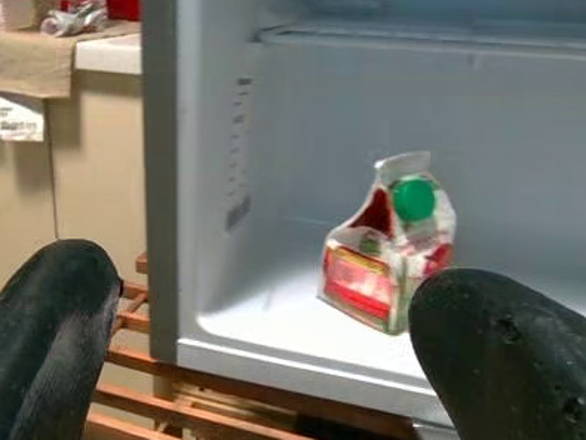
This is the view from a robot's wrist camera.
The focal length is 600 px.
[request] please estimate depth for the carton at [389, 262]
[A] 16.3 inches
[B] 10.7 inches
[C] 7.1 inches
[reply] [A]
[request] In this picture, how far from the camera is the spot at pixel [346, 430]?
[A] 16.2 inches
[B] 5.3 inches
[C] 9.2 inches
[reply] [A]
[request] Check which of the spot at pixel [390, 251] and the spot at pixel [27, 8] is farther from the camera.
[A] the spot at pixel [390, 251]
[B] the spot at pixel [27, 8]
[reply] [B]
